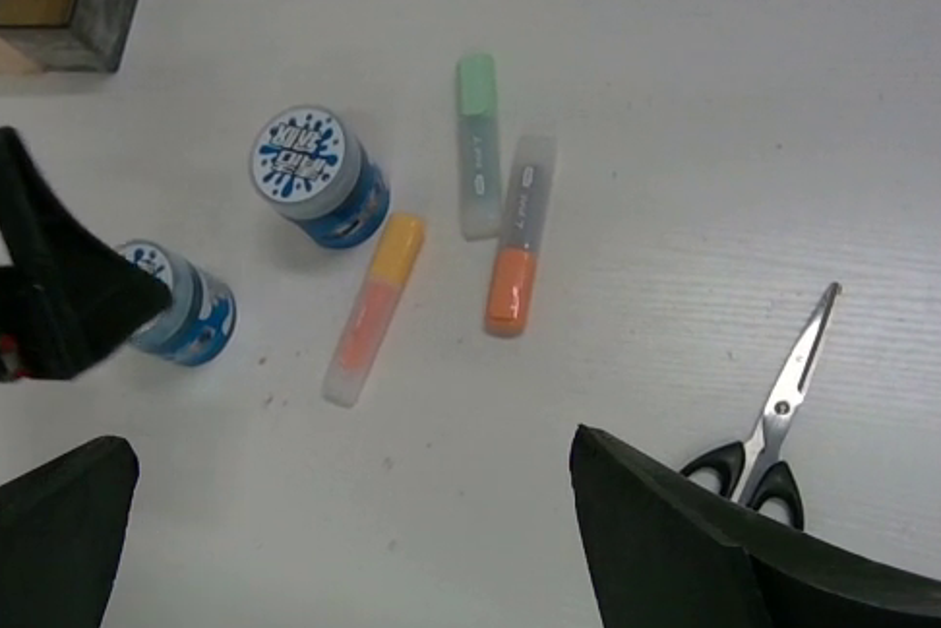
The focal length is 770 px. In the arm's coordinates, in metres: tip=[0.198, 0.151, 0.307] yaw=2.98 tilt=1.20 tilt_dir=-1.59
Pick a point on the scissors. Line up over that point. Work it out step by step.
Scissors: pixel (771, 423)
Where the gripper would land: (553, 537)
Offset right in the image: about 0.113 m
Offset up in the image: about 0.052 m
Image right, in the arm's axes = (cos(yaw), sin(yaw)) = (cos(2.98), sin(2.98)) = (-0.987, 0.161)
Image up, in the arm's axes = (-sin(yaw), cos(yaw)) = (-0.161, -0.987)
Move = offset right * image right + offset up * image up = 0.113 * (-0.987, 0.161) + 0.052 * (-0.161, -0.987) = (-0.120, -0.033) m
Target = tip + move = (0.198, 0.151) + (-0.120, -0.033) = (0.078, 0.118) m
Length of the move = sqrt((-0.120)^2 + (-0.033)^2) = 0.124 m
Lined up before the move (within 0.02 m)? 0.124 >= 0.02, so no
